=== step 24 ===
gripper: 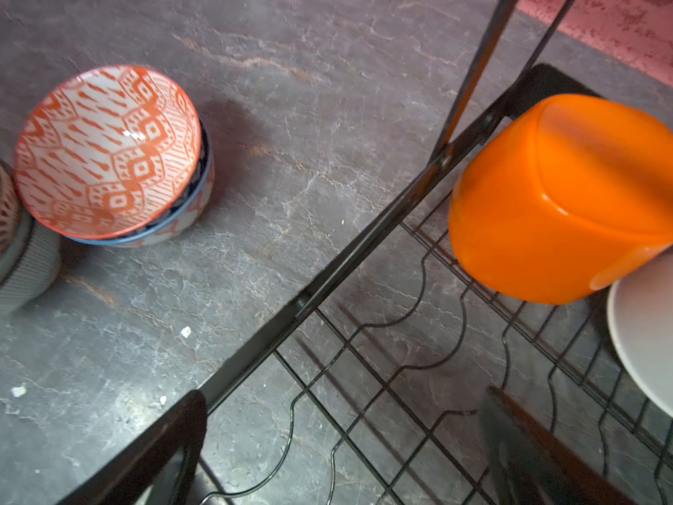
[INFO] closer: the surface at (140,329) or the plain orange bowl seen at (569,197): The plain orange bowl seen at (569,197).
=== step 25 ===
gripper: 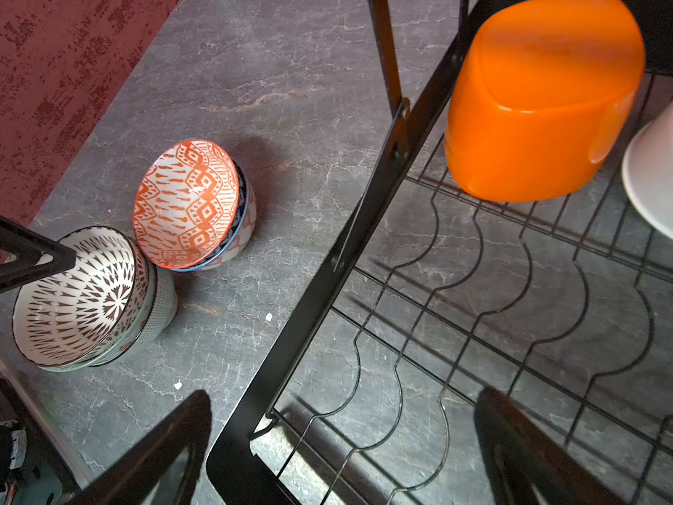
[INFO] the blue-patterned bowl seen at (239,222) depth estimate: 10.0 inches.
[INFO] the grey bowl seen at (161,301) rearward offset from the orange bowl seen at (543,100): 4.4 inches.
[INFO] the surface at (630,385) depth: 7.4 inches.
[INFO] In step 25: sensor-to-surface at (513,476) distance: 3.0 inches.
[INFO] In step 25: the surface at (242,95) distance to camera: 15.4 inches.
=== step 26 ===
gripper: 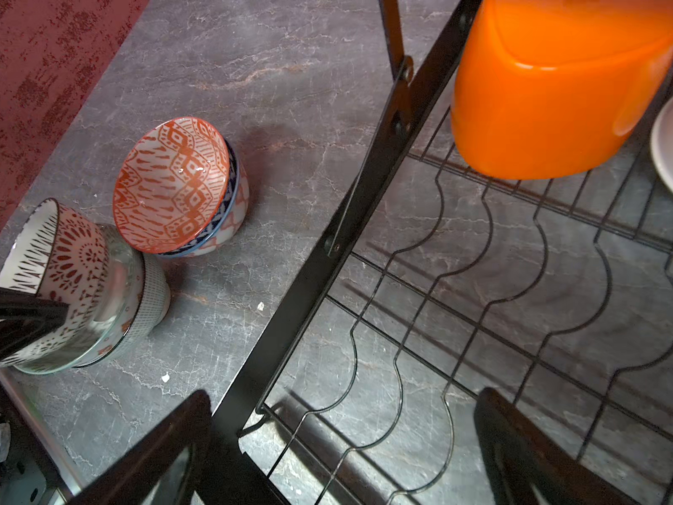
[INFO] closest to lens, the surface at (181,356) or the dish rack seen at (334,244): The dish rack seen at (334,244).
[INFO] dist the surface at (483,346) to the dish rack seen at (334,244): 5.0 inches.
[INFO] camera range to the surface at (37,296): 6.8 inches.
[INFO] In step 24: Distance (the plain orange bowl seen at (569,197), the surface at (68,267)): 13.6 inches.
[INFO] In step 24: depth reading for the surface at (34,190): 7.1 inches.
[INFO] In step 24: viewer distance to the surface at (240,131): 10.9 inches.
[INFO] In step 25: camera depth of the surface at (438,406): 8.6 inches.
